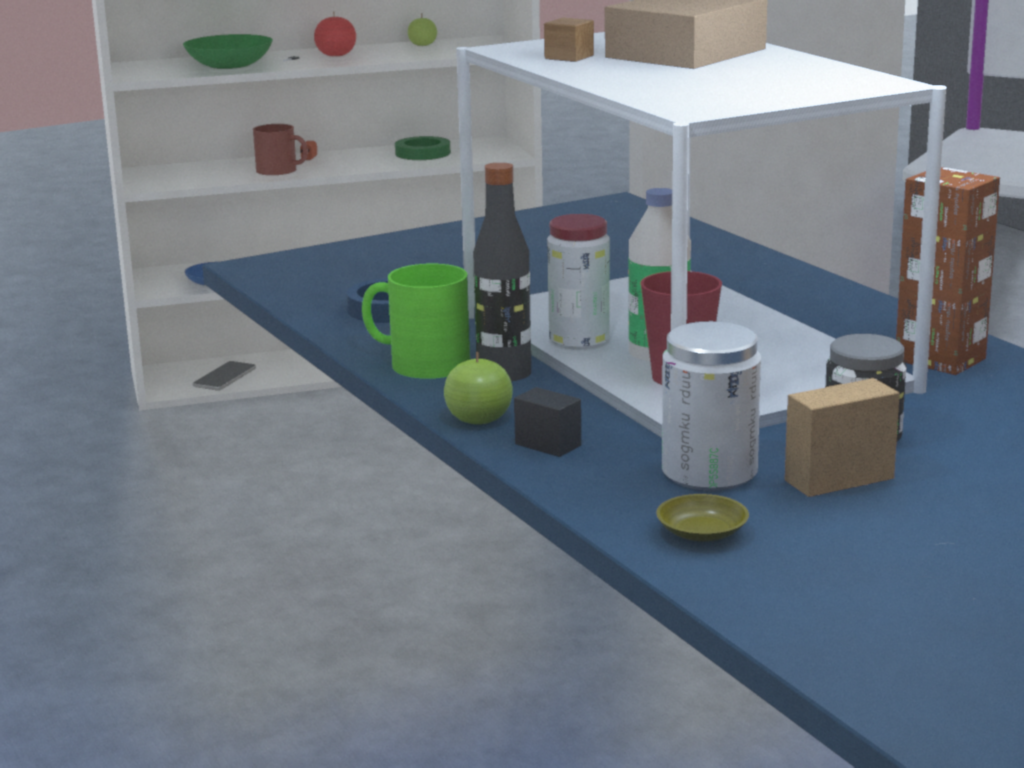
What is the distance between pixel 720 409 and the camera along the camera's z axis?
1586mm

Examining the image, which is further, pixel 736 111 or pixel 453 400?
pixel 453 400

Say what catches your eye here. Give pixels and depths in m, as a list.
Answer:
- box [952,268]: 1.847 m
- bottle [502,279]: 1.853 m

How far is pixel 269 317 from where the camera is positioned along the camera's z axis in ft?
7.010

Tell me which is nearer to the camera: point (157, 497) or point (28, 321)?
point (157, 497)

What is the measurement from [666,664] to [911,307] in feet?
2.763

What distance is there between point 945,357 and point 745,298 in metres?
0.293

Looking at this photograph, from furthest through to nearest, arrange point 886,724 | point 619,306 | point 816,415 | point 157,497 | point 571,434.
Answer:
point 157,497, point 619,306, point 571,434, point 816,415, point 886,724

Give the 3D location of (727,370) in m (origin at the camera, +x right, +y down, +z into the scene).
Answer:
(0.193, -0.012, 1.575)

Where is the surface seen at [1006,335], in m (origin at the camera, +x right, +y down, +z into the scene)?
(1.077, -0.106, 3.827)

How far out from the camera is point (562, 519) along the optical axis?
5.153ft

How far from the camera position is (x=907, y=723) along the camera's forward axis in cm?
124.5

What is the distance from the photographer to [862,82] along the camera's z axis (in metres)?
1.758

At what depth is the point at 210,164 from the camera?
3.585m

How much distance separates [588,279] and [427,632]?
2.997 feet

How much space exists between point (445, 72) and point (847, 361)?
7.084ft

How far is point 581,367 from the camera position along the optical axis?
1.891 meters

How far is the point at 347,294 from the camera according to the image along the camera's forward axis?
2.114 meters
